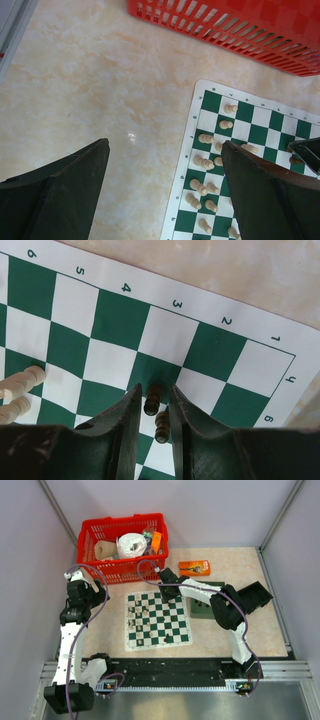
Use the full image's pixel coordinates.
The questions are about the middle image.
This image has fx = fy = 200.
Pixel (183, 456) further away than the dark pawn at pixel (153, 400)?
No.
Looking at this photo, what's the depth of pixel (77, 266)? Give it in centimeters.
13.8 centimeters from the camera.
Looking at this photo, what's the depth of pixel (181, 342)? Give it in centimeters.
The depth is 14.7 centimeters.
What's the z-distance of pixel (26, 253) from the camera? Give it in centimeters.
About 13.9 centimeters from the camera.
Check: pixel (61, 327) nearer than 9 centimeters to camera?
No.
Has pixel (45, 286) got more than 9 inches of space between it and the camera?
No.
